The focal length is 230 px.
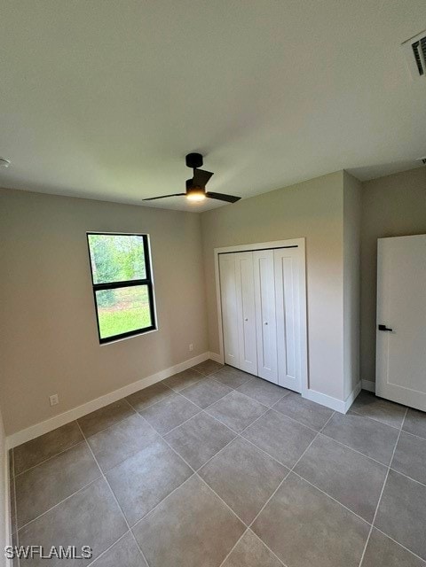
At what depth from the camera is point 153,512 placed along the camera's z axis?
1607 mm

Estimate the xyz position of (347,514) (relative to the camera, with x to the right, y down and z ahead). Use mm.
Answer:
(904, 1555, 1525)

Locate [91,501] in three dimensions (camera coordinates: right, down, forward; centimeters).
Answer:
(-91, 165, 171)

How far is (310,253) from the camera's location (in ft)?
8.54

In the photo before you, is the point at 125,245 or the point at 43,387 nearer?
the point at 43,387

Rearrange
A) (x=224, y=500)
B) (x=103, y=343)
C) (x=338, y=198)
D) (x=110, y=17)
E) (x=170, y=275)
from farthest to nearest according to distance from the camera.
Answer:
(x=170, y=275) > (x=103, y=343) > (x=338, y=198) > (x=224, y=500) > (x=110, y=17)

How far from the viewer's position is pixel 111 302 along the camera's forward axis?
3.05 metres

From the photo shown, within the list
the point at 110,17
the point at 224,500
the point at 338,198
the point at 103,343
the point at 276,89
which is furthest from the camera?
the point at 103,343

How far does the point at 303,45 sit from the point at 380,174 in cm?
211

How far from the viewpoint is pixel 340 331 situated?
8.02 feet

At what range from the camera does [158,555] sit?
4.50 feet

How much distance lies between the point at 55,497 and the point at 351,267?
136 inches

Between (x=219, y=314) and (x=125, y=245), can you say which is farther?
(x=219, y=314)

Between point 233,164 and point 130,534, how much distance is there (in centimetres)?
287

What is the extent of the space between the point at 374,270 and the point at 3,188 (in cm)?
411

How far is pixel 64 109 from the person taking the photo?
4.02 ft

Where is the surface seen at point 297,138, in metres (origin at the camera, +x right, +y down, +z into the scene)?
(0.62, -1.06, 1.66)

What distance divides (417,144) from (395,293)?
1434 millimetres

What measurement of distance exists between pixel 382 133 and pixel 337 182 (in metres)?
0.67

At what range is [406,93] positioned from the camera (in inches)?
49.1

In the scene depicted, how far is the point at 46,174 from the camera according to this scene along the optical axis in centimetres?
201

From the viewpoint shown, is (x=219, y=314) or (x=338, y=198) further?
(x=219, y=314)

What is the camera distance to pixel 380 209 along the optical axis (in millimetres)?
2609
